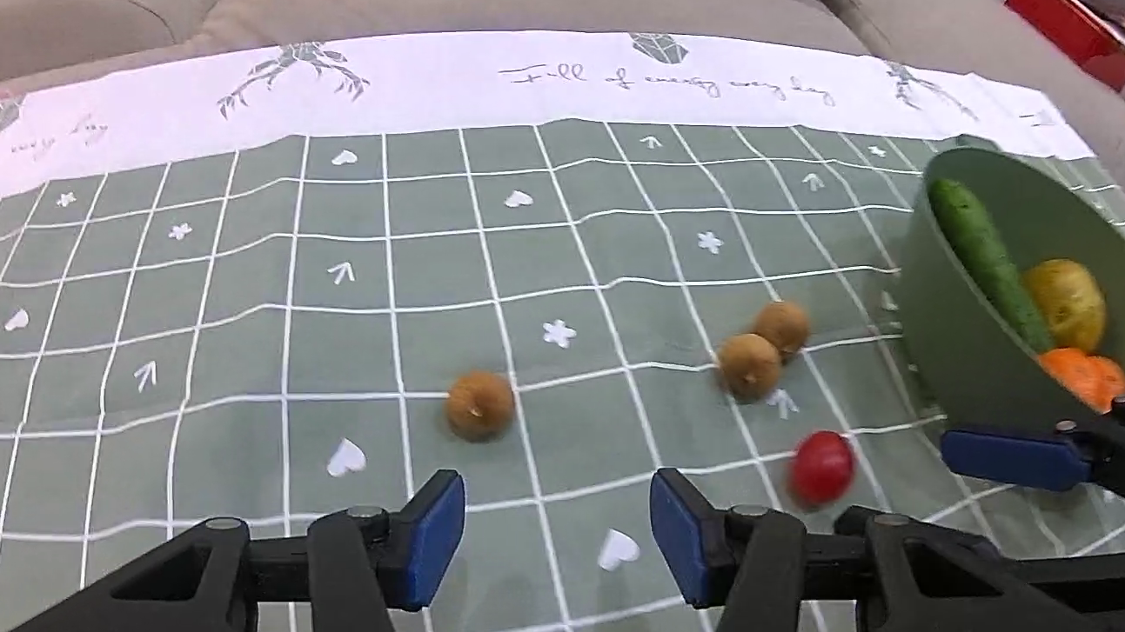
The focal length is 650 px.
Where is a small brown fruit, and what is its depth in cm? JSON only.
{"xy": [483, 398], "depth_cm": 23.9}
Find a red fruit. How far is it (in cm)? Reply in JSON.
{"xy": [821, 469], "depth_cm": 23.6}
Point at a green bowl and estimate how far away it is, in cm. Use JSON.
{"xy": [981, 374], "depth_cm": 23.3}
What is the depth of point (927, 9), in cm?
71.8
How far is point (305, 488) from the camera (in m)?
0.22
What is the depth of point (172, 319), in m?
0.27
